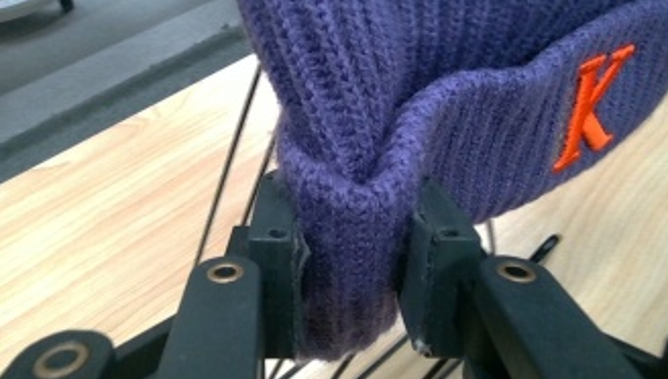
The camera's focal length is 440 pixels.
What's the depth of point [408, 280] in this frame? [inches]
3.5 inches
Camera-to-point [428, 208] range? [inches]
3.3 inches
Where along the depth axis is the beanie at [436, 76], counting from the camera? [inches]
3.6 inches
Tell me the distance from the viewpoint to point [359, 164]. [inches]
3.1 inches
